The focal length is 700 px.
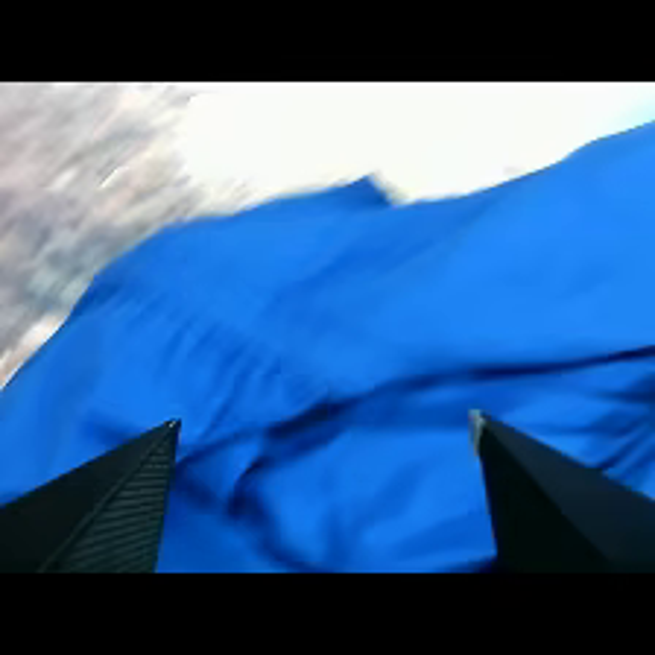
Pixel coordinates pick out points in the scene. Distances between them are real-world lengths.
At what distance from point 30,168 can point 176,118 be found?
0.257 feet

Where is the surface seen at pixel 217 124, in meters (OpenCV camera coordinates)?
(-0.046, -0.113, 0.369)

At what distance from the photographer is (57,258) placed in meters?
0.355

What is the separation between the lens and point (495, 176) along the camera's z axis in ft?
1.273

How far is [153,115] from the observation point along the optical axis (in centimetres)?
36.6

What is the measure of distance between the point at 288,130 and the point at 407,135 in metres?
0.066

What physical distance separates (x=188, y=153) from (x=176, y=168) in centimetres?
1.0

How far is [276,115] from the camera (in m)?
0.374

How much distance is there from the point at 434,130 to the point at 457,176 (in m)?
0.029

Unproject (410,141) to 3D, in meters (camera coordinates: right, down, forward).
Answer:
(0.057, -0.107, 0.383)

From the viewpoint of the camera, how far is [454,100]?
0.388m

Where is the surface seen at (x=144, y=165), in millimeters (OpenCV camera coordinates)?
(-83, -90, 364)

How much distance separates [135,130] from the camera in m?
0.364

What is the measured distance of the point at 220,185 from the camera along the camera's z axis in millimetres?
367

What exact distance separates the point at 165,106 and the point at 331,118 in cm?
8.8

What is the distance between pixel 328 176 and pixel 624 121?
0.576ft

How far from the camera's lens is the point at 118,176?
36.4 cm

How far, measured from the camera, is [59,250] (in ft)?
1.167
